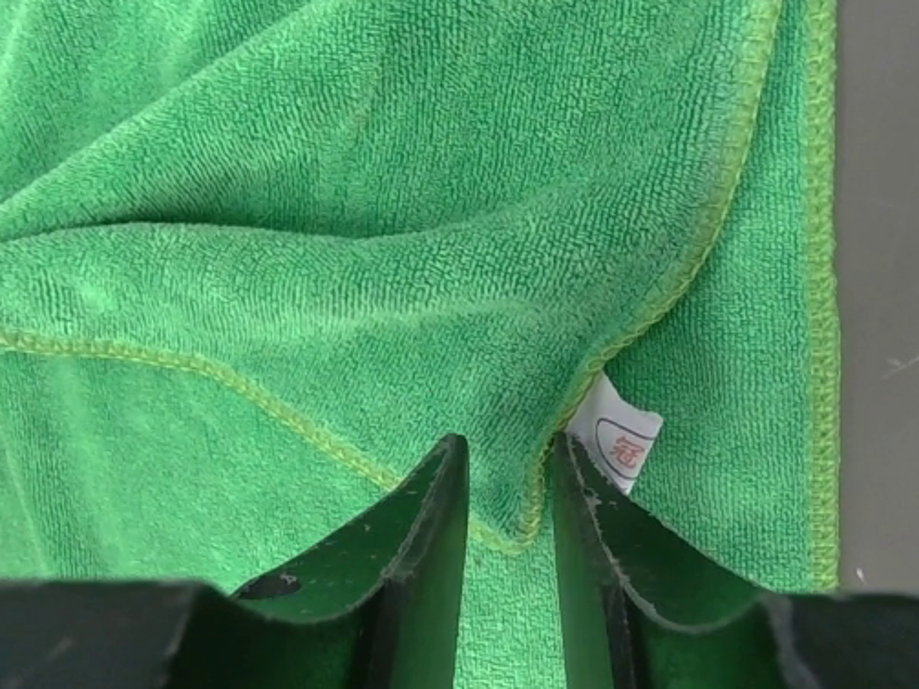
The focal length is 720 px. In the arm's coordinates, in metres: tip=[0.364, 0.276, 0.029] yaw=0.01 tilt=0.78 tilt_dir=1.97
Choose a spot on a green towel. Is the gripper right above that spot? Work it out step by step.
Green towel: pixel (322, 189)
Spot straight below the gripper: (510, 448)
Error right in the picture ≈ -0.041 m
Error up in the picture ≈ 0.052 m
Picture right, in the arm's axes = (cos(yaw), sin(yaw)) = (cos(0.01), sin(0.01)) = (1.000, 0.010)
Picture up, in the arm's axes = (-sin(yaw), cos(yaw)) = (-0.010, 1.000)
Move = error right · picture right + error up · picture up = -0.041 · (1.000, 0.010) + 0.052 · (-0.010, 1.000) = (-0.042, 0.052) m
Goal = tip + move = (0.364, 0.276) + (-0.042, 0.052) = (0.322, 0.328) m
Length of the move = √((-0.042)² + 0.052²) = 0.067 m
Lined up (within 0.02 m)? 0.067 ≥ 0.02, so no
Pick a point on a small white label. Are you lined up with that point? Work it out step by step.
Small white label: pixel (620, 435)
Spot straight below the gripper: (510, 448)
Error right in the picture ≈ 0.022 m
Error up in the picture ≈ 0.003 m
Picture right, in the arm's axes = (cos(yaw), sin(yaw)) = (cos(0.01), sin(0.01)) = (1.000, 0.010)
Picture up, in the arm's axes = (-sin(yaw), cos(yaw)) = (-0.010, 1.000)
Move = error right · picture right + error up · picture up = 0.022 · (1.000, 0.010) + 0.003 · (-0.010, 1.000) = (0.022, 0.003) m
Goal = tip + move = (0.364, 0.276) + (0.022, 0.003) = (0.386, 0.279) m
Length of the move = √(0.022² + 0.003²) = 0.022 m
Lined up (within 0.02 m)? 0.022 ≥ 0.02, so no
